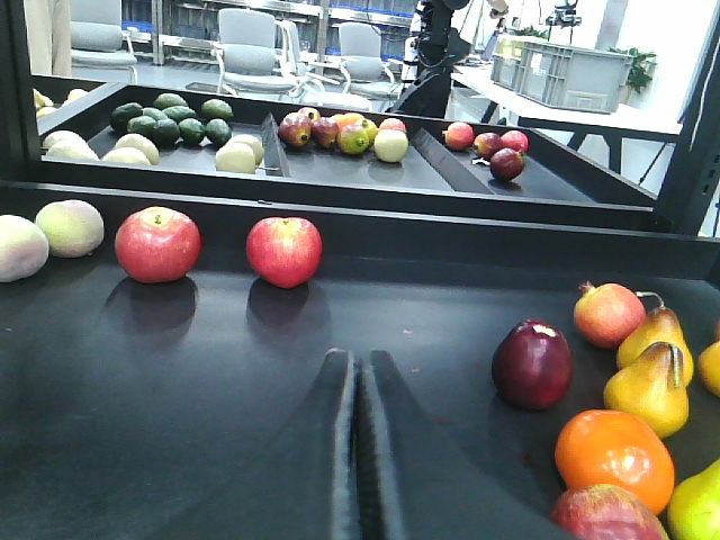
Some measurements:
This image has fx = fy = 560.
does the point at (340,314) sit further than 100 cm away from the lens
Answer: No.
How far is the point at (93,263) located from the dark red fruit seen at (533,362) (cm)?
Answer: 55.4 cm.
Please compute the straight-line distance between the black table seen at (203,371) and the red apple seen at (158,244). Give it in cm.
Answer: 18.5 cm.
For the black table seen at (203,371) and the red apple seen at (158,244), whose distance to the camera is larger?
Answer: The red apple.
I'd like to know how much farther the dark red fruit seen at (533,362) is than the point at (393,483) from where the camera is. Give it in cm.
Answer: 46.4 cm.
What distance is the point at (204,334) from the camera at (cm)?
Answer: 61.5 cm.
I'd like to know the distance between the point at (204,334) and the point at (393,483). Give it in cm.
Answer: 57.5 cm.
